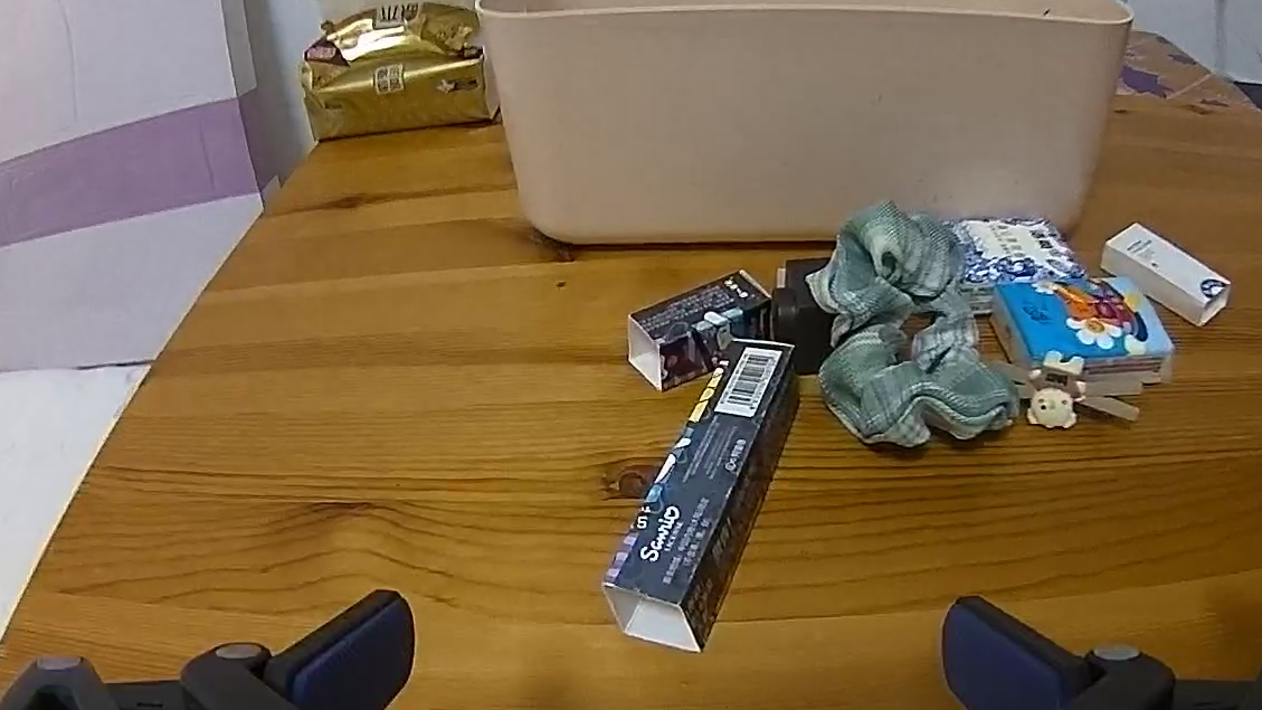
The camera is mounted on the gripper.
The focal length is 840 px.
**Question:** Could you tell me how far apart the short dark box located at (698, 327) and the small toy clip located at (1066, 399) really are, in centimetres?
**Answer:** ~13.8 cm

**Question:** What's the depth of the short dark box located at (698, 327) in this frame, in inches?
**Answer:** ~11.9 in

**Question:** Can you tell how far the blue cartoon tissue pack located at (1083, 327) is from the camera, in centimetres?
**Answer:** ~29.4 cm

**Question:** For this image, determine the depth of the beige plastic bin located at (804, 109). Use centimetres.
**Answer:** ~32.2 cm

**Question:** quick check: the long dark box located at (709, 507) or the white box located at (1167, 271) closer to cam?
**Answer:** the long dark box

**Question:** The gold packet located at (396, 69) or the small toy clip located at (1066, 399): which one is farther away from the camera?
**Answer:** the gold packet

